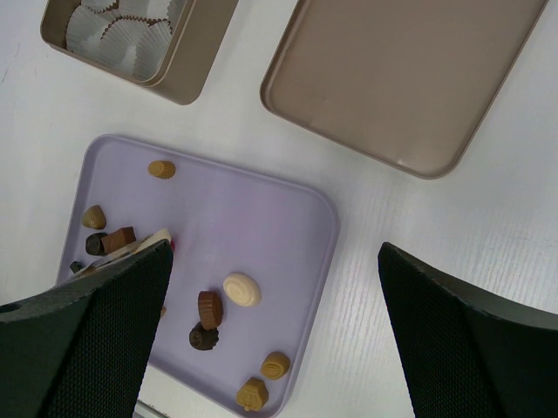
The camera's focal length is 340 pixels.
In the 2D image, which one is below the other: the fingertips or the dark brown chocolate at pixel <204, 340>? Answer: the dark brown chocolate at pixel <204, 340>
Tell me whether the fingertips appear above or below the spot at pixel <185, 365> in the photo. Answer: above
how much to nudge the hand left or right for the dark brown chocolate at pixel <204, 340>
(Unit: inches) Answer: 2.7 inches left
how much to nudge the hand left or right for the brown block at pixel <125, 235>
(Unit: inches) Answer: 6.5 inches left
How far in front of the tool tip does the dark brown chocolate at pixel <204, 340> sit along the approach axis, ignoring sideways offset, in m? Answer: approximately 0.029 meters
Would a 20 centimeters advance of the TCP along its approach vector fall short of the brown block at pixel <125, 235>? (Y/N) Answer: N
